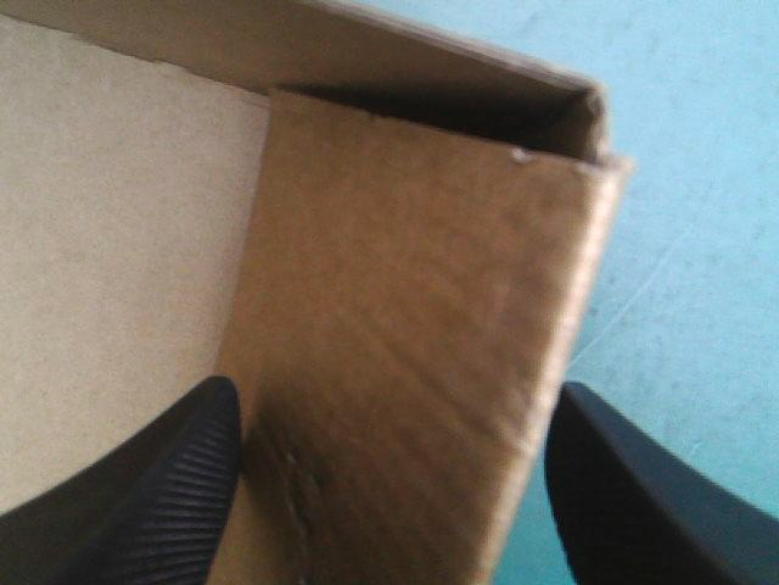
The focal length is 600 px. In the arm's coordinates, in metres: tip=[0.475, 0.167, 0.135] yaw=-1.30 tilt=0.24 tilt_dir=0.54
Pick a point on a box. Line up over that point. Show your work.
Box: at (409, 261)
Where the gripper would land: (394, 422)
Gap right in the picture ≈ 0.003 m
Gap up in the picture ≈ 0.038 m
Picture right, in the arm's axes = (cos(yaw), sin(yaw)) = (cos(-1.30), sin(-1.30)) = (0.267, -0.964)
Picture up, in the arm's axes = (-sin(yaw), cos(yaw)) = (0.964, 0.267)
Move = gap right * picture right + gap up * picture up = 0.003 * (0.267, -0.964) + 0.038 * (0.964, 0.267) = (0.037, 0.007) m
Target = tip + move = (0.475, 0.167) + (0.037, 0.007) = (0.512, 0.174) m
Length of the move = sqrt(0.037^2 + 0.007^2) = 0.038 m
Lined up before moving (within 0.02 m)? 0.038 >= 0.02, so no
